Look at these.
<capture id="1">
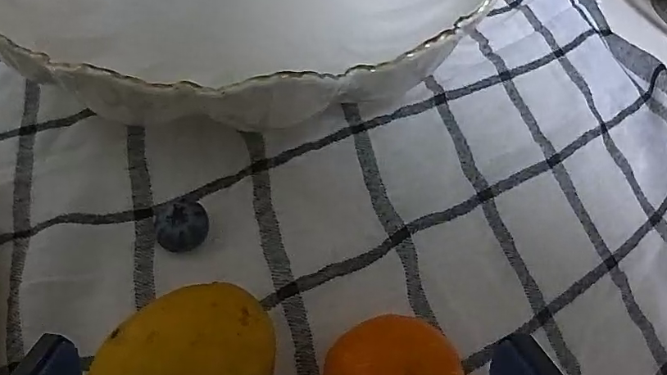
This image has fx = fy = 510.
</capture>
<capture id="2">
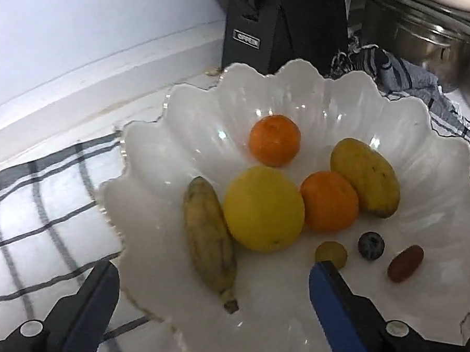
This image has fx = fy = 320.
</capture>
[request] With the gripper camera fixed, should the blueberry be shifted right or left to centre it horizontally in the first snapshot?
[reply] Right.
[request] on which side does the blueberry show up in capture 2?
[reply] Right.
